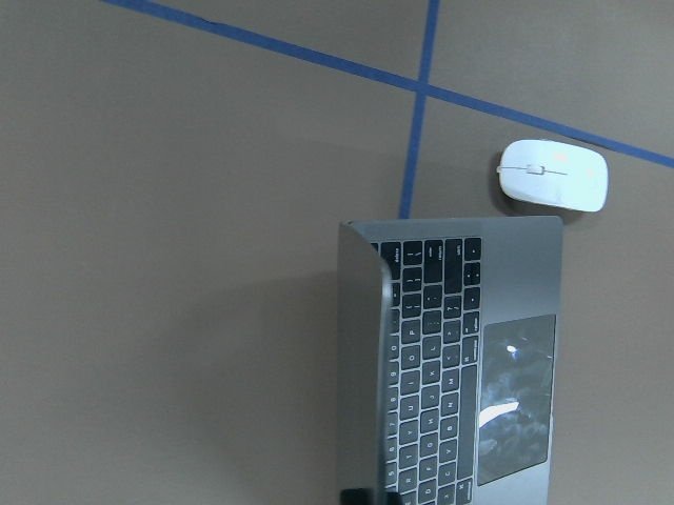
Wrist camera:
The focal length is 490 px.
measured depth of the point at (105, 394) - 35.3 centimetres.
distance camera to the point at (67, 389) - 34.6 centimetres.
sensor-to-point at (448, 352) distance - 33.8 centimetres.
Distance (the point at (105, 394), the point at (395, 75)) - 34.1 centimetres.
